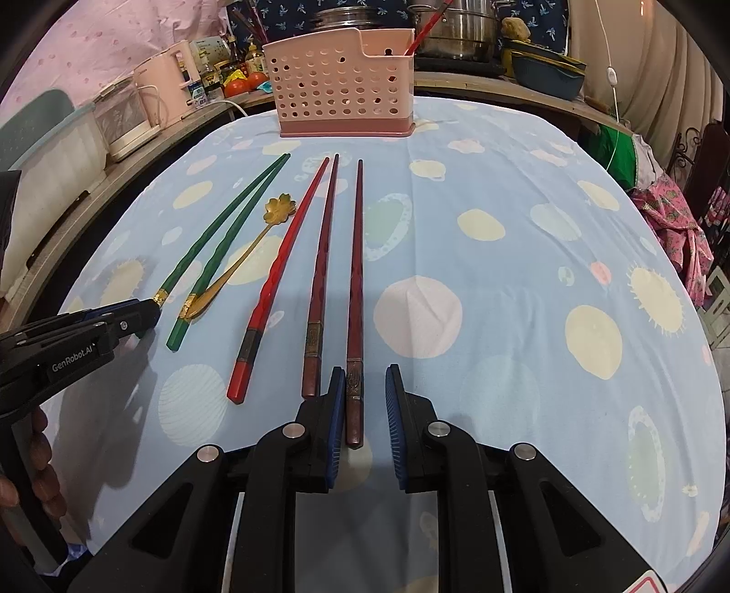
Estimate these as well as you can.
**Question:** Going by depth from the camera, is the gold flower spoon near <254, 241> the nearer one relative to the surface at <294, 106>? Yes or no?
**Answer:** Yes.

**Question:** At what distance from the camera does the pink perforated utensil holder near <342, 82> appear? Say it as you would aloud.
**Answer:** Twenty-five centimetres.

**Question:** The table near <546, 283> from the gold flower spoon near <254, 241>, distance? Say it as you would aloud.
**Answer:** Twenty centimetres.

